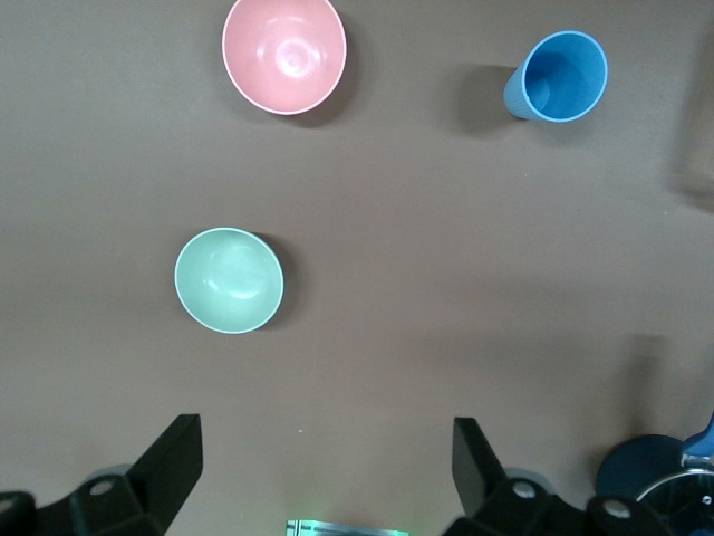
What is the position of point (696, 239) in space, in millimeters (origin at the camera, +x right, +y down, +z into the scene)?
(433, -39, 550)

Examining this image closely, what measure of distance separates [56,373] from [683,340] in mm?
886

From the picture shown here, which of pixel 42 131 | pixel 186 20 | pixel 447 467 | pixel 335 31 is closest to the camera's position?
pixel 335 31

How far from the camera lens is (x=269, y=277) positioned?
57.3 cm

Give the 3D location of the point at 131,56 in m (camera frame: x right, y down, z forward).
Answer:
(-0.277, -0.258, 0.518)

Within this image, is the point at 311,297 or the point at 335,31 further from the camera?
the point at 311,297

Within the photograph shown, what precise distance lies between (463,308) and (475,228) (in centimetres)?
10.9

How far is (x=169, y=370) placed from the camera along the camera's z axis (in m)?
0.618

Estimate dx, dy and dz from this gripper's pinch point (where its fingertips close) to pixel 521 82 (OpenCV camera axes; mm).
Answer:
(170, -244, 257)

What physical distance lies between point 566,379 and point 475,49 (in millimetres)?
450

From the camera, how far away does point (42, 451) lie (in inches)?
25.87

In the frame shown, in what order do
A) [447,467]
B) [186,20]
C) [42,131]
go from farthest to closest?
[447,467] → [42,131] → [186,20]

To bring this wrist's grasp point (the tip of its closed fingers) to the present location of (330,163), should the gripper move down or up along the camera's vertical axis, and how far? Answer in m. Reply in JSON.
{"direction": "up", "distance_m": 0.193}

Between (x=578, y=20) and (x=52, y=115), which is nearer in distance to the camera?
(x=578, y=20)

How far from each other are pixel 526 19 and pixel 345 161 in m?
0.265

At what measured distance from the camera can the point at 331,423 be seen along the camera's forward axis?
0.629 meters

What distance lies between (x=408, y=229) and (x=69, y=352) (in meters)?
0.513

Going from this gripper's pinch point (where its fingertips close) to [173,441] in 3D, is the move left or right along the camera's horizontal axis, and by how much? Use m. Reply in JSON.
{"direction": "left", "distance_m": 0.045}

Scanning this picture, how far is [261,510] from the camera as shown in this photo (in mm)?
671

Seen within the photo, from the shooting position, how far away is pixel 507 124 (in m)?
0.524

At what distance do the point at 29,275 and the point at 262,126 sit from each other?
387 millimetres

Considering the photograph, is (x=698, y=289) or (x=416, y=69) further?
(x=698, y=289)

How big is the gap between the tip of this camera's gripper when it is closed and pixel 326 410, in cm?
48.4

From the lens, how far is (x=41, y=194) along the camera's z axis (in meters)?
0.562

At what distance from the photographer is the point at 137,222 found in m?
0.568

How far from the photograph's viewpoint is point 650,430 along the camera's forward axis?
24.24 inches

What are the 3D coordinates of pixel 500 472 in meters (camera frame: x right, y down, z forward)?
(0.038, 0.055, 0.116)
